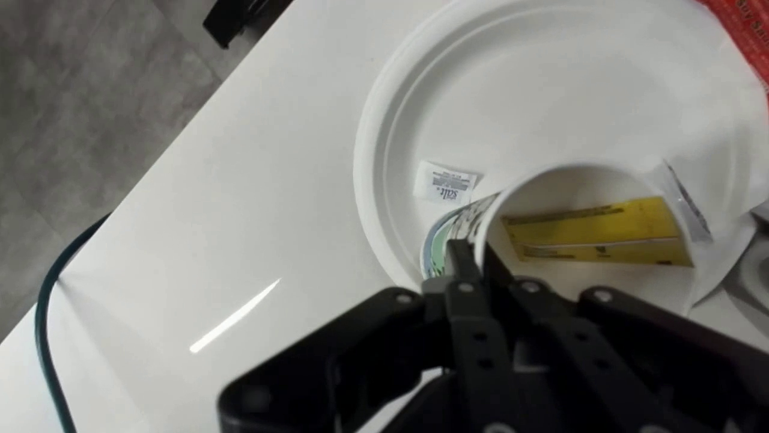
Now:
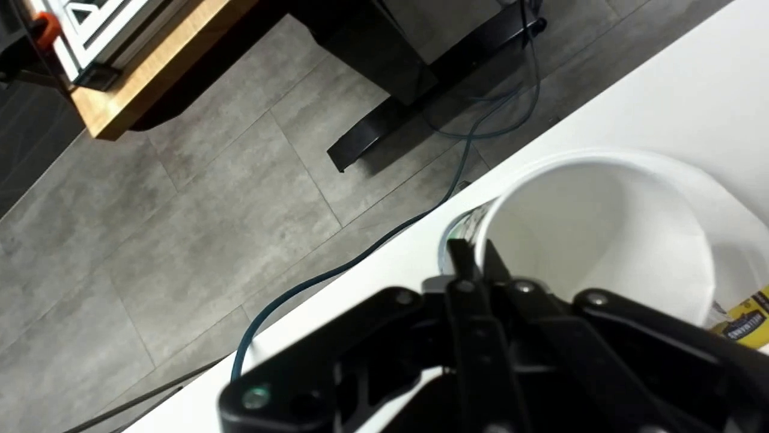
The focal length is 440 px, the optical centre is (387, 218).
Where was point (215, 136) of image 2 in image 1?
[78, 18]
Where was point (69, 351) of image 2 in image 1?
[6, 269]
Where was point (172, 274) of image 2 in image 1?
[82, 181]
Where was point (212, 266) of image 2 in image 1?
[121, 168]
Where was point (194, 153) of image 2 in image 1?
[60, 43]
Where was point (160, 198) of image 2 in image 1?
[41, 100]
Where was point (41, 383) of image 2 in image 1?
out of view
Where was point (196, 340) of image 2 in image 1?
hidden
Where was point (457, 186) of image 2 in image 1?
hidden
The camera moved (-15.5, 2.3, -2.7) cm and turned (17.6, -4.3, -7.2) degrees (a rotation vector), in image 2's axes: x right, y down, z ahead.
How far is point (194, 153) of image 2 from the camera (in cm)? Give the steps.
Match in image 1: (60, 43)
Lens distortion: small
With the camera's turn undone = (60, 43) rotated by (-17.6, 4.3, 7.2) degrees = (144, 159)
Shift in x = 144 - 194 = -50 px
Pixels from centre = 144 - 387 = -243 px
Depth = (focal length * move right - pixels from centre * move ahead) / shift = (440 * (-15.5) - (-243) * (-2.7)) / (-50) = (-6820 - 656.1) / (-50) = -7476.1 / (-50) = 149.5 cm
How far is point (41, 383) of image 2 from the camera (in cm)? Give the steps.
Match in image 1: out of view, so can't triangulate
Depth ~ 181.6 cm
